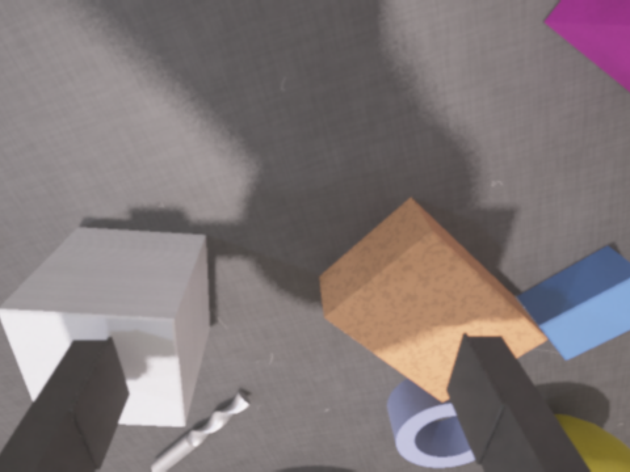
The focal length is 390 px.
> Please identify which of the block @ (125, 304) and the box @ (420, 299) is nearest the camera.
the block
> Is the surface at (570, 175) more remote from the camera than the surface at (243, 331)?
nope
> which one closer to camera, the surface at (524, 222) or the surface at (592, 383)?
the surface at (524, 222)
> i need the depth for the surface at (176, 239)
0.140m
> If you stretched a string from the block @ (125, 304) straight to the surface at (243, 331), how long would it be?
0.071m
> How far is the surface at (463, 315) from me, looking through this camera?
0.138m
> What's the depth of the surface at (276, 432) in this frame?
0.208m
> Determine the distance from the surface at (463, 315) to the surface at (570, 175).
0.062m
